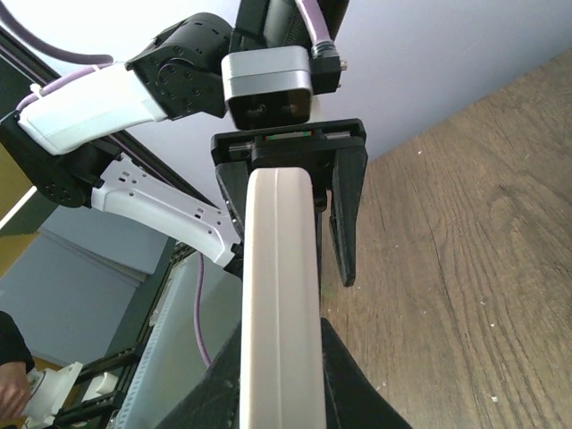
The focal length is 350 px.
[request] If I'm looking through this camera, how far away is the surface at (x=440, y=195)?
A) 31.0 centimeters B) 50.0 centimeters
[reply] B) 50.0 centimeters
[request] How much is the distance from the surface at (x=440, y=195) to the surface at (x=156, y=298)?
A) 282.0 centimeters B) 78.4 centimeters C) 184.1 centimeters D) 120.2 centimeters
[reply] B) 78.4 centimeters
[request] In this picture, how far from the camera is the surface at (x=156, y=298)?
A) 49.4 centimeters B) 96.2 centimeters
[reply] B) 96.2 centimeters
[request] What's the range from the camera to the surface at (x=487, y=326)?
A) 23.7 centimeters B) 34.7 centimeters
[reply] B) 34.7 centimeters
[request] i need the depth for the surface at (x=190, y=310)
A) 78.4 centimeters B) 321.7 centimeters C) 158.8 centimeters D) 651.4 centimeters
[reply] A) 78.4 centimeters
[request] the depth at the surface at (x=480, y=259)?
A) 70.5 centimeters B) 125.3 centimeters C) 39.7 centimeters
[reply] C) 39.7 centimeters
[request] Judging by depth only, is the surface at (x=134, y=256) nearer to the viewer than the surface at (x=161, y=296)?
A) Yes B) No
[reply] B) No
